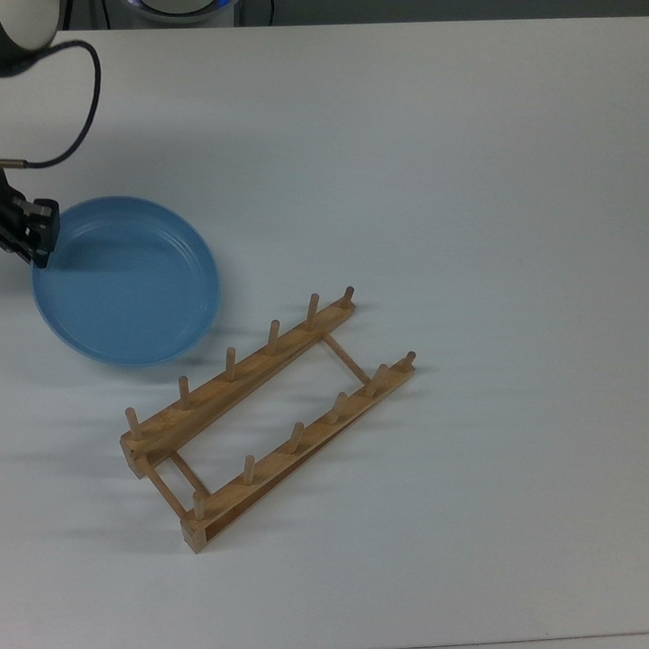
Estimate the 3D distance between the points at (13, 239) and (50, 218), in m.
0.051
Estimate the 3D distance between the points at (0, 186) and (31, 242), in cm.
9.3
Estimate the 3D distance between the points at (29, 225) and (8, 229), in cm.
4.1
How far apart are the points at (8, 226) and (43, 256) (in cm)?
7.0
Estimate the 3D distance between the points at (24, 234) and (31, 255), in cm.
2.5
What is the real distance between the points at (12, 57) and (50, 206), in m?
0.190
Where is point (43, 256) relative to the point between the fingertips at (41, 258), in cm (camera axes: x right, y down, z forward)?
0.9, 0.0, -2.3
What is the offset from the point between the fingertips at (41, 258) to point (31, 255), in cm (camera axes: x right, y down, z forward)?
-0.3, 0.0, -2.8
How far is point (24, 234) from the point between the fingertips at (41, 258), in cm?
4.9
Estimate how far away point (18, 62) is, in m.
0.580
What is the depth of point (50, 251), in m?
0.826
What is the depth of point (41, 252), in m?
0.812
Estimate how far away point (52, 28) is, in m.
0.582
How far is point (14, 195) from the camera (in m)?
0.731
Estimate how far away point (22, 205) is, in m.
0.734
